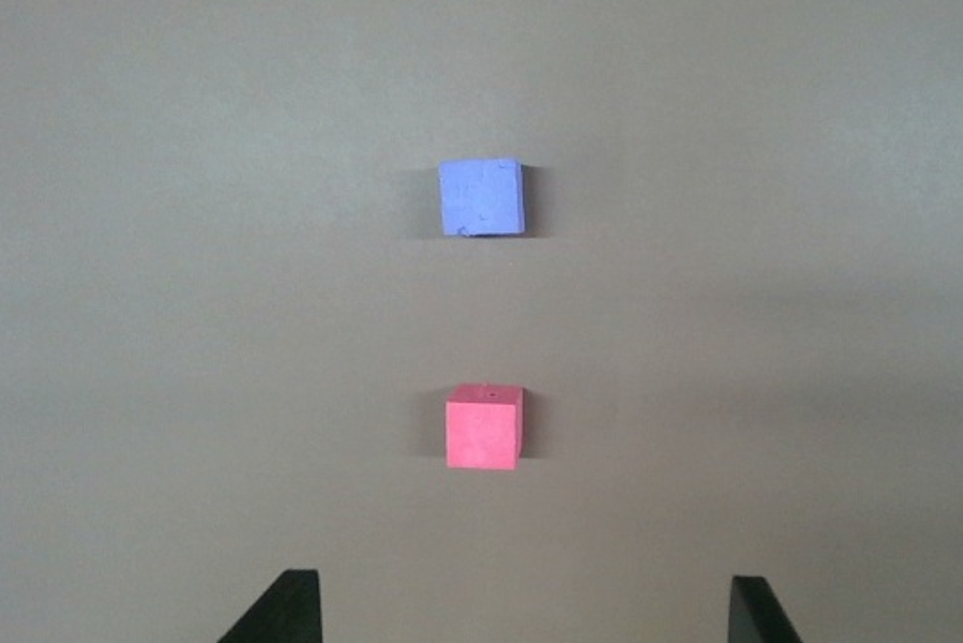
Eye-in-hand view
width (the pinkish-red cube seen at (482, 428)): 6.6 centimeters
the pinkish-red cube seen at (482, 428) / the purple-blue cube seen at (480, 197) distance: 19.3 centimeters
